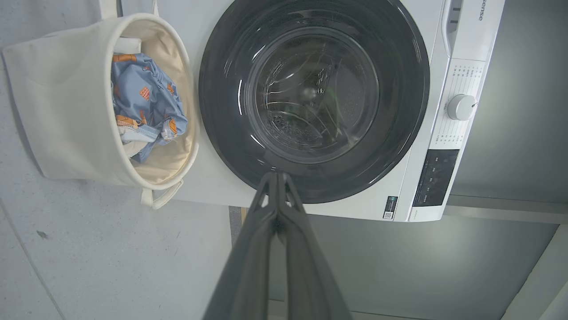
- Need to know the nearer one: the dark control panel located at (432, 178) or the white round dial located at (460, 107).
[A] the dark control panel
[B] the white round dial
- B
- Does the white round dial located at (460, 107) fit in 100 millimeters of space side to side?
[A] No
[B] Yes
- B
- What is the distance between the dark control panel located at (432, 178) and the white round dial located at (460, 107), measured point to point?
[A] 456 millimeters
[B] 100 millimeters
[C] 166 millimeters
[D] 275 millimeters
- C
